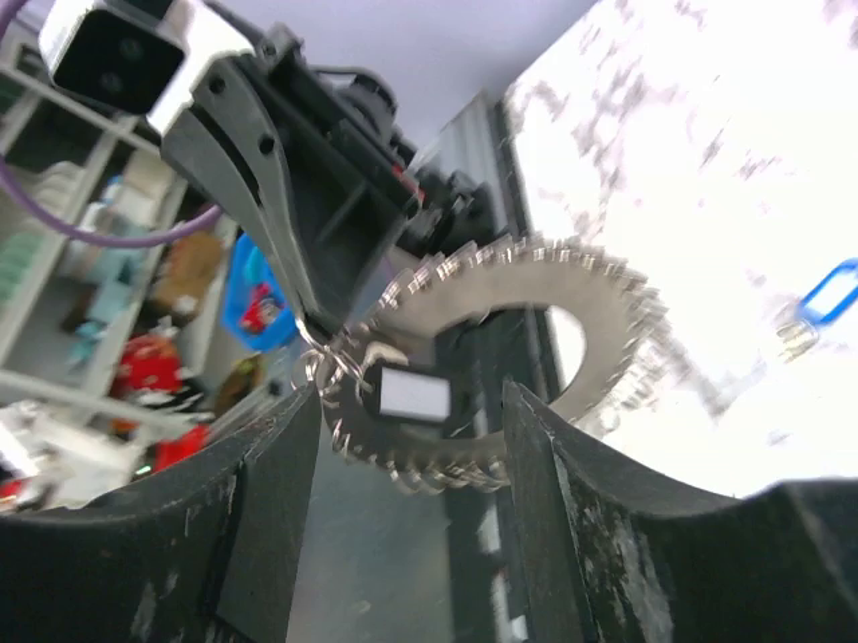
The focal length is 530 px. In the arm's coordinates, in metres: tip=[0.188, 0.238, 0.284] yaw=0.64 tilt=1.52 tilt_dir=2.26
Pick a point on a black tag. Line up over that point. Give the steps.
Black tag: pixel (409, 394)
Going straight down, the gripper lands at: (768, 546)
Offset right in the picture ≈ -0.012 m
Offset up in the picture ≈ 0.008 m
Picture right, in the arm's axes = (cos(yaw), sin(yaw)) = (cos(0.64), sin(0.64)) = (0.802, 0.597)
Picture up, in the arm's axes = (-sin(yaw), cos(yaw)) = (-0.597, 0.802)
Move = offset right × picture right + offset up × picture up = -0.012 × (0.802, 0.597) + 0.008 × (-0.597, 0.802) = (-0.014, -0.001) m
Target = tip + move = (0.188, 0.238) + (-0.014, -0.001) = (0.174, 0.237) m
Distance to move = √((-0.014)² + (-0.001)²) = 0.014 m
Lined up before moving (within 0.02 m)? 0.014 < 0.02, so yes
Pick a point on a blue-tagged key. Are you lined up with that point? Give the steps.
Blue-tagged key: pixel (829, 300)
Going straight down, the gripper lands at: (768, 546)
Offset right in the picture ≈ 0.084 m
Offset up in the picture ≈ 0.127 m
Picture right, in the arm's axes = (cos(yaw), sin(yaw)) = (cos(0.64), sin(0.64)) = (0.802, 0.597)
Picture up, in the arm's axes = (-sin(yaw), cos(yaw)) = (-0.597, 0.802)
Move = offset right × picture right + offset up × picture up = 0.084 × (0.802, 0.597) + 0.127 × (-0.597, 0.802) = (-0.008, 0.152) m
Target = tip + move = (0.188, 0.238) + (-0.008, 0.152) = (0.180, 0.390) m
Distance to move = √((-0.008)² + 0.152²) = 0.152 m
Lined up (within 0.02 m)? 0.152 ≥ 0.02, so no
